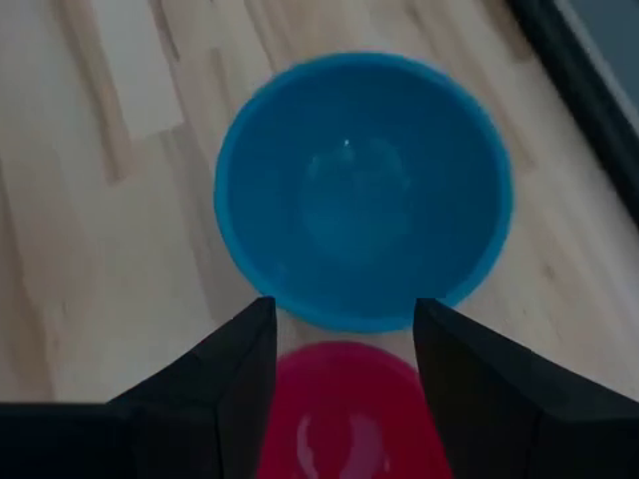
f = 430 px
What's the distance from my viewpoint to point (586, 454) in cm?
5 cm.
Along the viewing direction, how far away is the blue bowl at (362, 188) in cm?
28 cm.
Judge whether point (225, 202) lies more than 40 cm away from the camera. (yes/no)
No.
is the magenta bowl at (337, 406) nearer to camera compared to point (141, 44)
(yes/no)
Yes.
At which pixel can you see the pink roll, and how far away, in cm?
Not found.
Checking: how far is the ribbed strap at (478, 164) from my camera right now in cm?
Not in frame.
